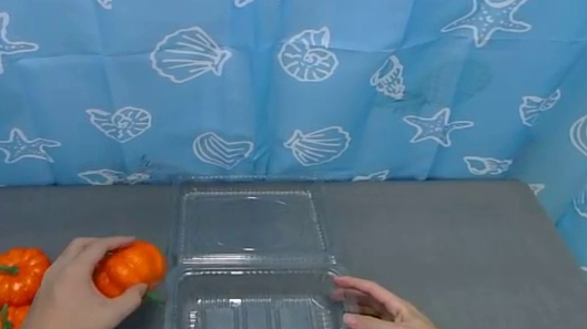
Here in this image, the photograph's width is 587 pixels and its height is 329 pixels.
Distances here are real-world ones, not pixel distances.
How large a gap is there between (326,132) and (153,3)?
0.322m

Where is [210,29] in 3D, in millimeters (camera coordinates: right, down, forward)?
(-99, -177, 601)

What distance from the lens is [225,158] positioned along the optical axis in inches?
31.47

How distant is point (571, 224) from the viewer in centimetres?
81.5

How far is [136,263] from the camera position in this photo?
1.917ft

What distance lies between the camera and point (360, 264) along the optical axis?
758 millimetres

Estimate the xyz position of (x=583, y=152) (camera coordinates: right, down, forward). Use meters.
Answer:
(0.448, -0.026, 0.874)

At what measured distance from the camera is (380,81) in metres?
0.691

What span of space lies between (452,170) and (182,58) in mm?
486

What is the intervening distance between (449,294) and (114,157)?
19.93 inches

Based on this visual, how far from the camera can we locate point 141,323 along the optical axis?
71.5 cm

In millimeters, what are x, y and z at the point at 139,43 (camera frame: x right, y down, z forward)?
(-184, -160, 602)

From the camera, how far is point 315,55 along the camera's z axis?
25.52 inches

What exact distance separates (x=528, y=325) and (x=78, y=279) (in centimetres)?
55.2

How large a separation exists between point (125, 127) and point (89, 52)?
14.7 centimetres

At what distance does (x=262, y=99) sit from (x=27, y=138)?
0.336 metres

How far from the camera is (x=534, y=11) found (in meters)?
0.632

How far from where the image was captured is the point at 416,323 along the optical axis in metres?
0.633
